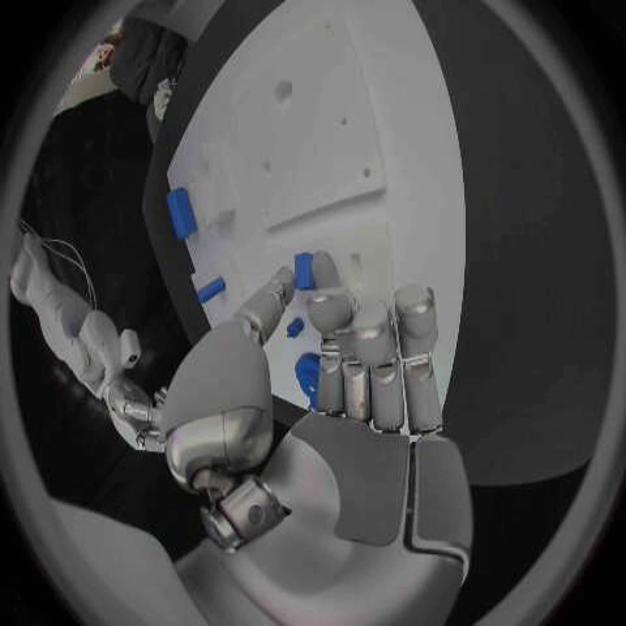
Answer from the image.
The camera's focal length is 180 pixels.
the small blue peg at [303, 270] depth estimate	13 centimeters.
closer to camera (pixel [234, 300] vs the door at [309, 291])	Not in this picture.
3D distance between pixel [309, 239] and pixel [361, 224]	5 centimeters.
